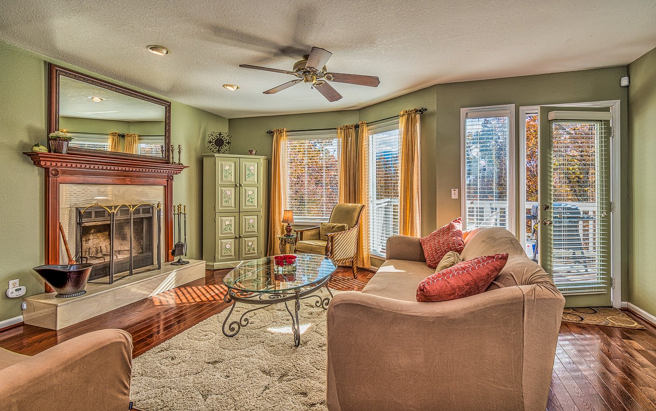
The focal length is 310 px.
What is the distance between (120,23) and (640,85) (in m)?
4.74

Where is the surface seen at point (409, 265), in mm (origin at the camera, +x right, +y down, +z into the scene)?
(769, 567, 2945)

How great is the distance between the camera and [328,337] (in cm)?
141

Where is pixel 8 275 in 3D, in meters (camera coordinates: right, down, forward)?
(-2.86, 0.63, 2.79)

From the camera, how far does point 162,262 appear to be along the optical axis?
4234 millimetres

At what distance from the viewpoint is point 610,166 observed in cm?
321

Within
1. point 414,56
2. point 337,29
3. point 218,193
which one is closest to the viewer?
point 337,29

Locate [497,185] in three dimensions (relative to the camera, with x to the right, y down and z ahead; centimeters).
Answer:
(195, -23, 359)

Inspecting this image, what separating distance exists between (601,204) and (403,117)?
7.76ft

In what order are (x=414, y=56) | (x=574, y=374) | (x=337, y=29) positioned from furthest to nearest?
(x=414, y=56), (x=337, y=29), (x=574, y=374)

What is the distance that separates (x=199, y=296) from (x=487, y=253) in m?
3.05

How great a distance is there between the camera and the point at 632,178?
3.20 meters

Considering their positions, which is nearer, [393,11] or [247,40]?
[393,11]

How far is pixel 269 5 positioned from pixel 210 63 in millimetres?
1279

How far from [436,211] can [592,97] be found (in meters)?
2.00

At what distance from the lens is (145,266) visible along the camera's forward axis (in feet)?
13.1

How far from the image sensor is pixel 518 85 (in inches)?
140

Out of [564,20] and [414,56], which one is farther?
[414,56]

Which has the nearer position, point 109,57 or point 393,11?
point 393,11

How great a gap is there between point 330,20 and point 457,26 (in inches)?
40.0

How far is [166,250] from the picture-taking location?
4.32 meters

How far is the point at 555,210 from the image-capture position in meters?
3.21

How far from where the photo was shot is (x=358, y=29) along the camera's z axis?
2525 mm
